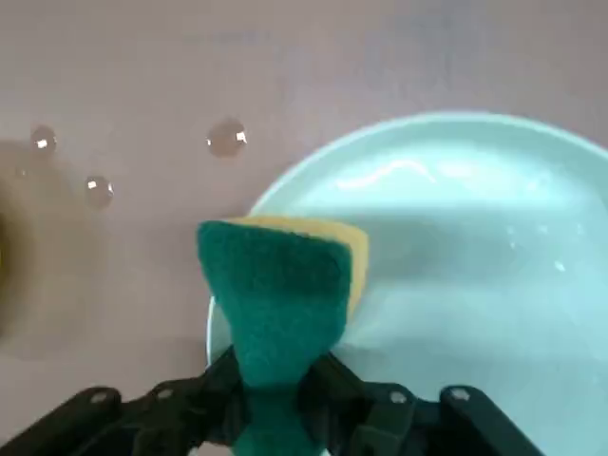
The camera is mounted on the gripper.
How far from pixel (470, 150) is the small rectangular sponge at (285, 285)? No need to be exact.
~85mm
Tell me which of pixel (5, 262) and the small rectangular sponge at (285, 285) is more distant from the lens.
pixel (5, 262)
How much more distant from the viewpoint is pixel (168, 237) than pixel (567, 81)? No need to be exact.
~41mm
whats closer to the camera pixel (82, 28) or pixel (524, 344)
pixel (524, 344)
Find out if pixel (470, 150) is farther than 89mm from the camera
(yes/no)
yes
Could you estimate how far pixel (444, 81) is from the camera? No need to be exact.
~142mm
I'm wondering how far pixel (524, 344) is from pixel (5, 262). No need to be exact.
~256mm
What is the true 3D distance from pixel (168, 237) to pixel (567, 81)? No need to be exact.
~176mm
